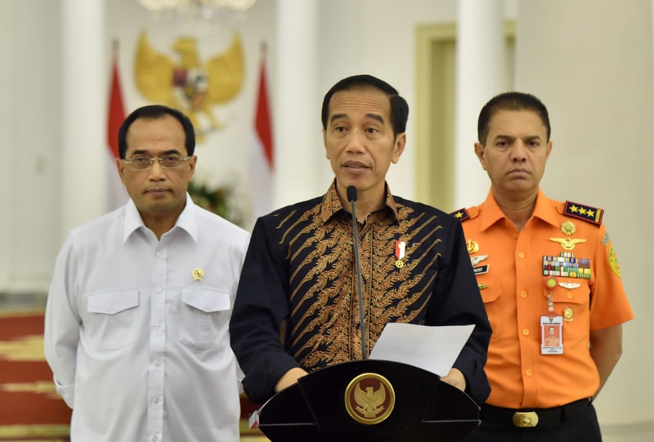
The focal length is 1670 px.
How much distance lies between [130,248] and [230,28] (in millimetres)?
19512

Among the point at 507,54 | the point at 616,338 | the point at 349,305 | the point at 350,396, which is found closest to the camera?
the point at 350,396

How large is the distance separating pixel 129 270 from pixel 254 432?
430cm

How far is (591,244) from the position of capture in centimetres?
555

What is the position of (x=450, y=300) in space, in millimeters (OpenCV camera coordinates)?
(305, 198, 4129)

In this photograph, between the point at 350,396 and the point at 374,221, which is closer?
the point at 350,396

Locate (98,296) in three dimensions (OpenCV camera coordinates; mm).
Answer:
(-798, 265, 5840)

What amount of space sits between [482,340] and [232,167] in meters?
20.9

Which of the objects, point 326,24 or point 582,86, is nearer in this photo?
point 582,86

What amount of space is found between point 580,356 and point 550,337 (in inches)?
4.9

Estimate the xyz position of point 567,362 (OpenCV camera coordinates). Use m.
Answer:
(0.76, 0.45, 5.28)

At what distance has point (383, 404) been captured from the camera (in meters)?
3.41

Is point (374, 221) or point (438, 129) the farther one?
point (438, 129)

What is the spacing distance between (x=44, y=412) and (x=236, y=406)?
5.01 m

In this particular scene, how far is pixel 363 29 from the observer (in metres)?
22.2

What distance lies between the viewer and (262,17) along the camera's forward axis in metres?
25.0

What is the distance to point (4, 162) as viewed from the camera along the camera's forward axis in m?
22.5

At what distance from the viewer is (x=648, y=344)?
785cm

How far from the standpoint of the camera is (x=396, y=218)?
427 cm

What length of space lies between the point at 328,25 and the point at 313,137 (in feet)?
8.99

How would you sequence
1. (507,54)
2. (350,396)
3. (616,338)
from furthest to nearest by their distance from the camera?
(507,54) > (616,338) > (350,396)

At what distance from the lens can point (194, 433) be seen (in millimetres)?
5770

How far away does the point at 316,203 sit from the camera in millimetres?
4398
